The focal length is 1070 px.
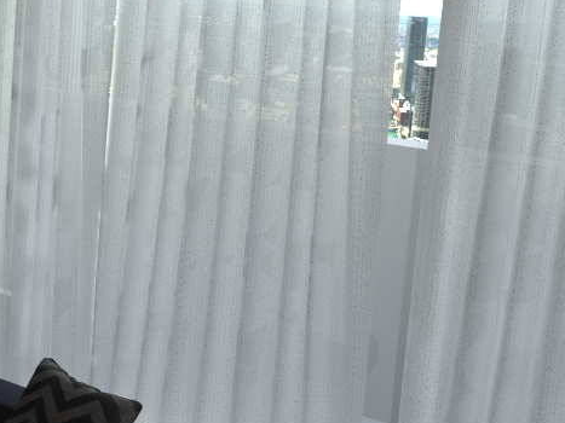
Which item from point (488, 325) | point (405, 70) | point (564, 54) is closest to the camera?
point (564, 54)

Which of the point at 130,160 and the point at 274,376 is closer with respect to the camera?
the point at 274,376

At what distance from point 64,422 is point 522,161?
4.87 ft

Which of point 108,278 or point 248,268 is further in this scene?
point 108,278

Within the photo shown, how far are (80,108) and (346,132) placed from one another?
1.11 meters

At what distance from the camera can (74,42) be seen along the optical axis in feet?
12.7

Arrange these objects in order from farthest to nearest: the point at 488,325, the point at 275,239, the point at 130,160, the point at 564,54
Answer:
the point at 130,160, the point at 275,239, the point at 488,325, the point at 564,54

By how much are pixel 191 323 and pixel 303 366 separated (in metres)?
0.46

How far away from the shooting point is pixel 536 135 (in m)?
2.95

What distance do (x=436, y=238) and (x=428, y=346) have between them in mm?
323

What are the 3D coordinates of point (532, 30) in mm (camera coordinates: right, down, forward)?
(686, -497, 2949)

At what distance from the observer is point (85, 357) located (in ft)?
13.1

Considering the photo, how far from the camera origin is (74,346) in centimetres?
403

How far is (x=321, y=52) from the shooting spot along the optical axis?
133 inches

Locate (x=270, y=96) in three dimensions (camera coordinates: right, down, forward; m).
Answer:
(-0.04, -0.37, 3.42)

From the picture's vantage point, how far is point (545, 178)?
117 inches

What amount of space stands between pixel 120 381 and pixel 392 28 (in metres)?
1.63

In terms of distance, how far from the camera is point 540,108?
2.94 meters

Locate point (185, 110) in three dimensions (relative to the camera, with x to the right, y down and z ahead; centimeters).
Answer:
(-33, -35, 367)

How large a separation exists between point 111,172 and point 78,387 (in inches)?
37.9

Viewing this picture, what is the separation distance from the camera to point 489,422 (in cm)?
311

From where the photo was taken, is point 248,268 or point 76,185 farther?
point 76,185

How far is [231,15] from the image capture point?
3.53 metres
